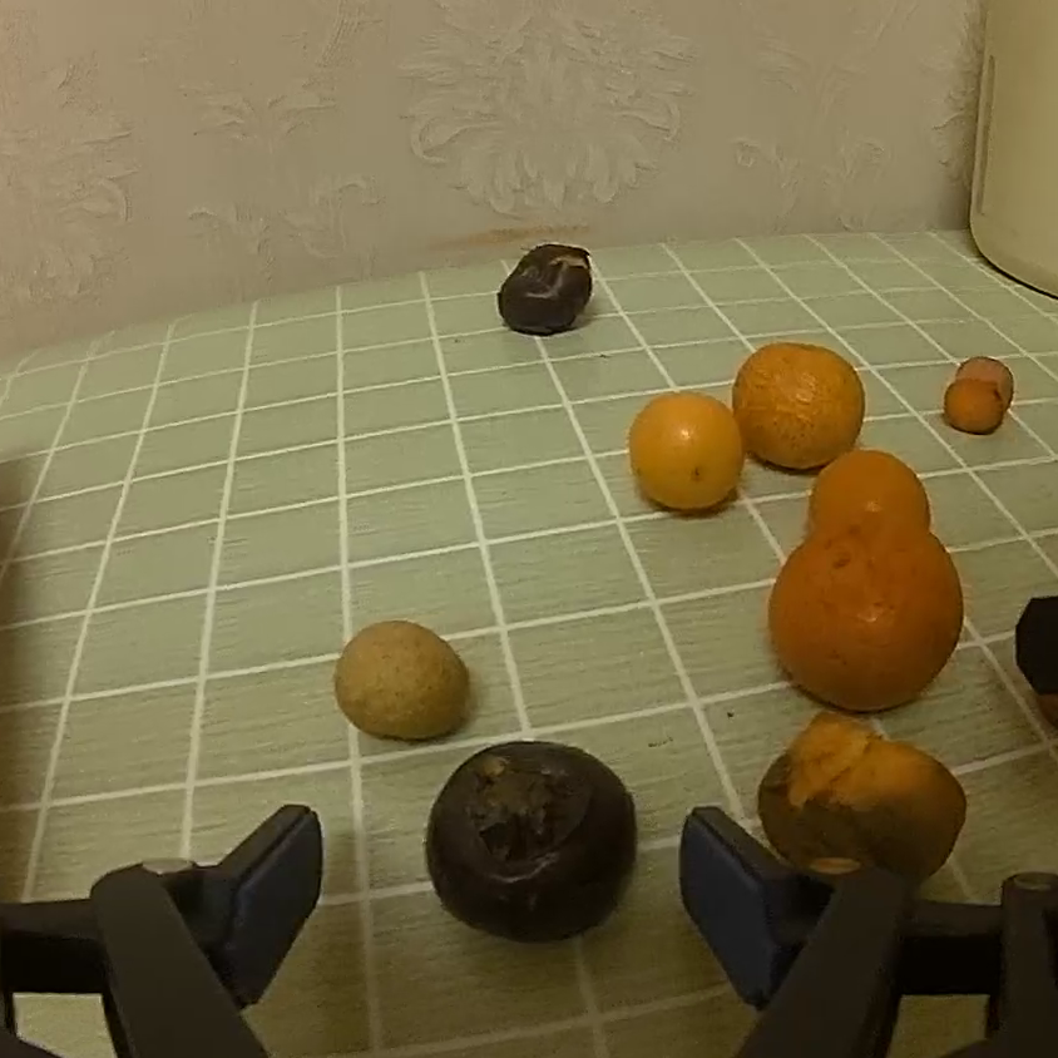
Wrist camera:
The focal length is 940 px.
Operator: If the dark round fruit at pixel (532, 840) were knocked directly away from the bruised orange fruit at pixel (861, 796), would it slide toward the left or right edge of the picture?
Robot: left
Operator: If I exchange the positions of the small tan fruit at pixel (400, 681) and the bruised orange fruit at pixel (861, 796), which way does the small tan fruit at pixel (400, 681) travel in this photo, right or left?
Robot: right
